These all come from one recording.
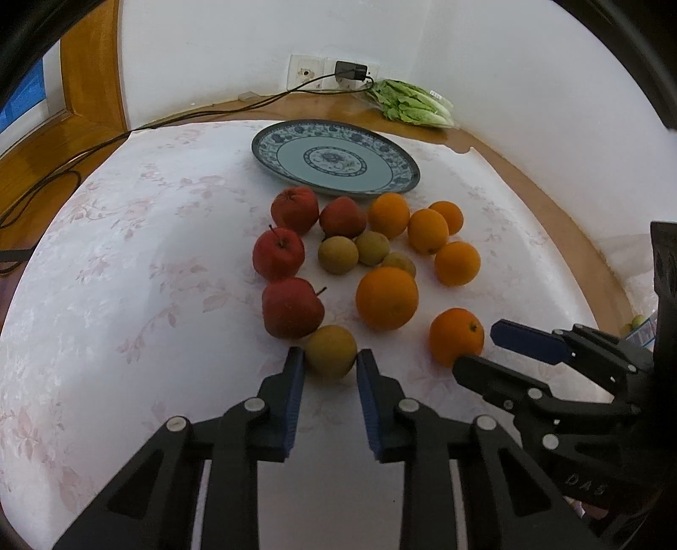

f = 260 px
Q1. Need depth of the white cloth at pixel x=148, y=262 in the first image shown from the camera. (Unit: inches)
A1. 6 inches

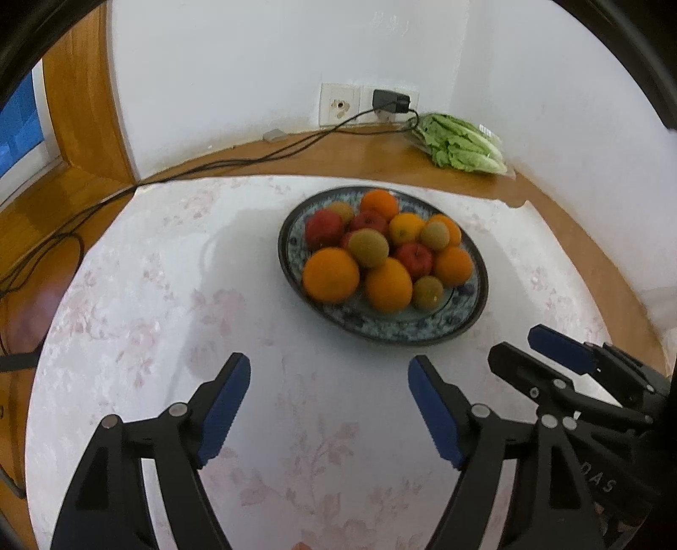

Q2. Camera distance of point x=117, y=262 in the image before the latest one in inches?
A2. 5 inches

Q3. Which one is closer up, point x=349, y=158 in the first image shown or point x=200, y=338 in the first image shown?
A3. Point x=200, y=338 in the first image shown

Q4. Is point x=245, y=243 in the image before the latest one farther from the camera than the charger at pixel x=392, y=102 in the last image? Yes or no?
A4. No

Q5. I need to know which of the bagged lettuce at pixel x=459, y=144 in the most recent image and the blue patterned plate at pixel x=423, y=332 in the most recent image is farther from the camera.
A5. The bagged lettuce

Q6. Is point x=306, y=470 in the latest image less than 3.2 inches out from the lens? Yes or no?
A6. No

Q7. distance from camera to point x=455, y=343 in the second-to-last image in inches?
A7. 5 inches

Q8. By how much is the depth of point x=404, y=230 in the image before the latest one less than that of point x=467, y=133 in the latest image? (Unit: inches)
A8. 6 inches

